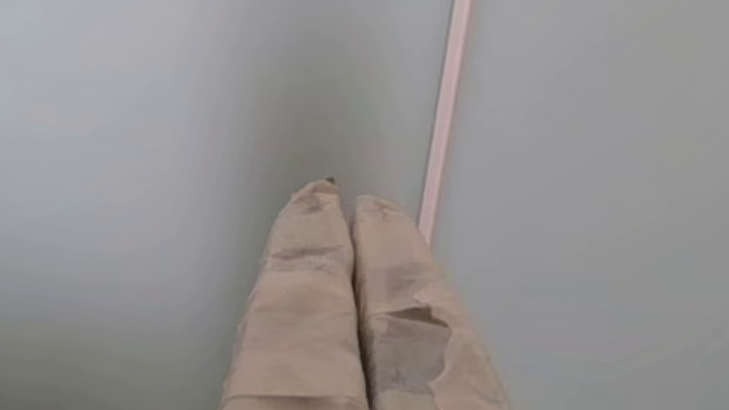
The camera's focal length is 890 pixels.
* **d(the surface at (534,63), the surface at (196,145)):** 260 mm
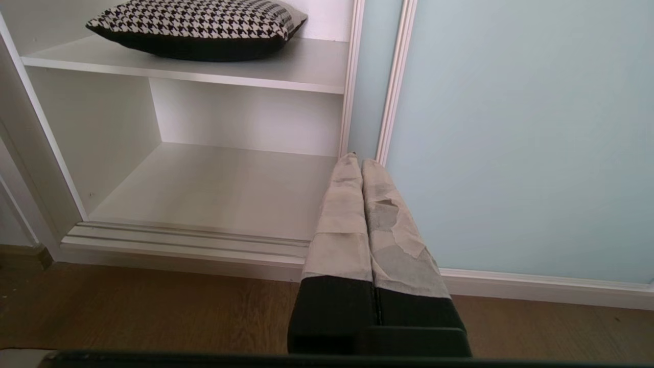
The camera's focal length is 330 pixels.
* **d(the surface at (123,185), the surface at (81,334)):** 497 mm
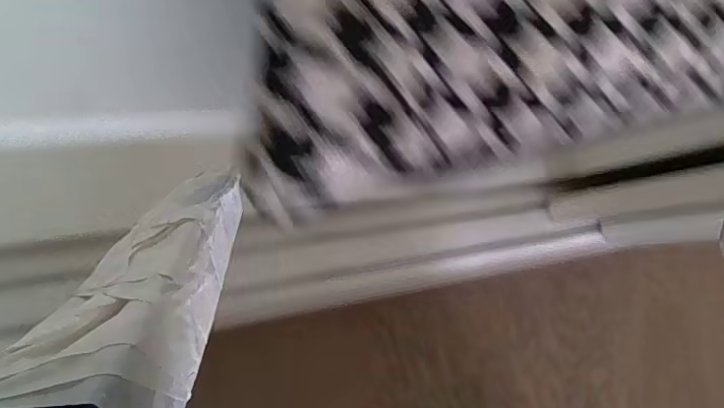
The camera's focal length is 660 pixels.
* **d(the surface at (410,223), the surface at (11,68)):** 593 mm
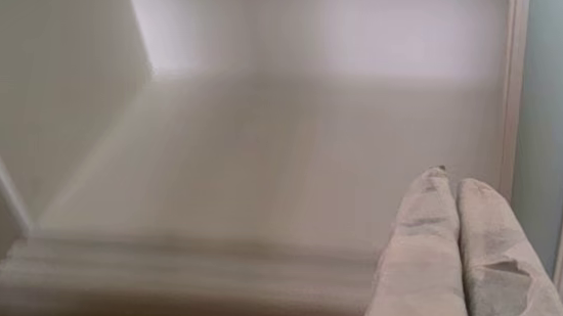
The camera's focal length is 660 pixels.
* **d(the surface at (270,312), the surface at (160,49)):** 690 mm
